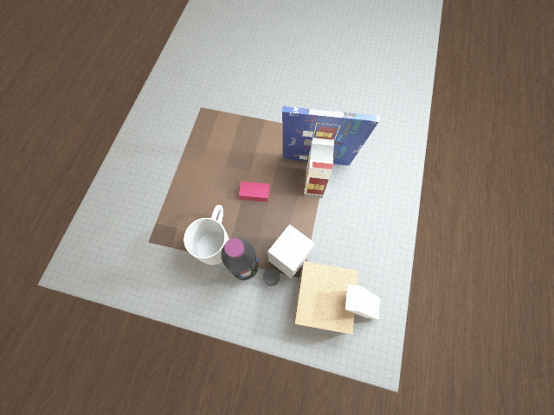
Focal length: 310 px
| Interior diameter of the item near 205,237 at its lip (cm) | 7.4 |
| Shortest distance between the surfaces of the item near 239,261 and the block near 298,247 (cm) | 2.3 |
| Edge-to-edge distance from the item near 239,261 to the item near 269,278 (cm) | 1.6 |
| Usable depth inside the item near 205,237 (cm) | 7.9 |
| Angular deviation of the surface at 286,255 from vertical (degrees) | 90 |
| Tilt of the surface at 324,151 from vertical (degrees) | 90 |
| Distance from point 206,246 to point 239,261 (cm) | 16.9 |
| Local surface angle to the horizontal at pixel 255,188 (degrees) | 0 |
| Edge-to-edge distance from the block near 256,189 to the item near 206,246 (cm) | 4.9 |
